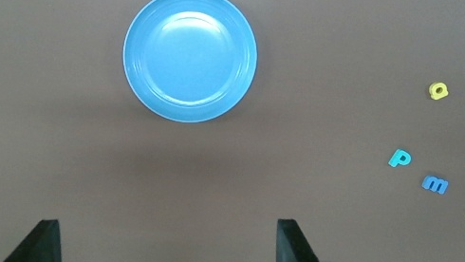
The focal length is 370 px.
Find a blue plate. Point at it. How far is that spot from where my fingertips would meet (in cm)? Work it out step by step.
Where the fingertips would meet: pixel (169, 227), depth ≈ 16.4 cm
Blue plate: pixel (191, 50), depth ≈ 56.1 cm
Ahead = object depth - fingertip depth = 56.1 - 16.4 = 39.7 cm
Right of the fingertips ≈ 0.8 cm
Down from the fingertips ≈ -12.0 cm
Total distance = √(ahead² + right² + down²) = √(39.7² + 0.8² + (-12.0)²) = 41.5 cm
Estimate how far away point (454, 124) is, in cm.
59.7
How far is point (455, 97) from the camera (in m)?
0.59
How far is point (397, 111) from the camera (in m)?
0.59
